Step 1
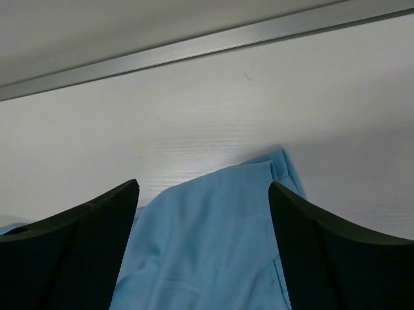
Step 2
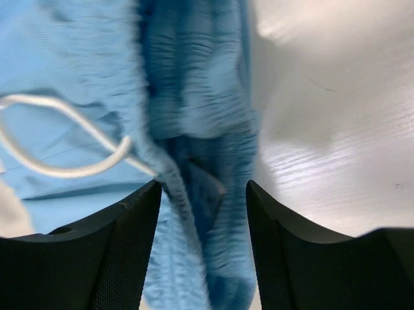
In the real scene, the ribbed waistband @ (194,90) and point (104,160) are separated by 0.08 metres, point to point.
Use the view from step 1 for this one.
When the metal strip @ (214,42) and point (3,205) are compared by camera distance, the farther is point (3,205).
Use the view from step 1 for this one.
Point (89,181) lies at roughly 0.32 metres from the camera.
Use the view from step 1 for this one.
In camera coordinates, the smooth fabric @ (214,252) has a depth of 0.27 metres.
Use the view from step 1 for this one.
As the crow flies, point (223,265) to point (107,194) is 0.19 metres.
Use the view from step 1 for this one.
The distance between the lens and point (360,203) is 0.22 metres.
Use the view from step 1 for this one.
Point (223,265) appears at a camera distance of 0.26 metres.
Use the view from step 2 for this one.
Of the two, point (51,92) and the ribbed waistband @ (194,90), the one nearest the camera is the ribbed waistband @ (194,90).
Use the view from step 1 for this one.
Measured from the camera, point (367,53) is 0.22 metres away.
